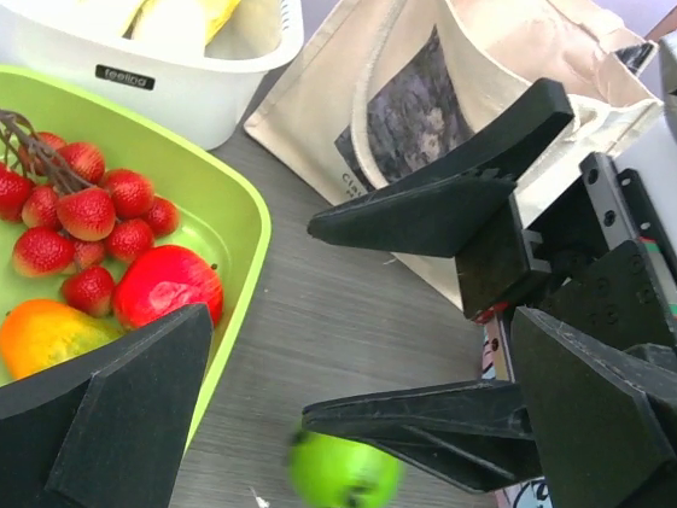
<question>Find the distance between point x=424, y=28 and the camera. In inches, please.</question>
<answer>About 16.6 inches</answer>
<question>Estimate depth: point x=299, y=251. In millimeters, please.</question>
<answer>About 551 millimeters</answer>
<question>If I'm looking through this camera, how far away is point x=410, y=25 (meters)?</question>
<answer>About 0.423 meters</answer>
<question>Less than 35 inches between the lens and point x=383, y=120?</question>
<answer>Yes</answer>
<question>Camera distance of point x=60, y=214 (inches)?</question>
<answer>About 15.3 inches</answer>
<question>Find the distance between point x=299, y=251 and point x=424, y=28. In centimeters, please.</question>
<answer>About 25.0 centimeters</answer>
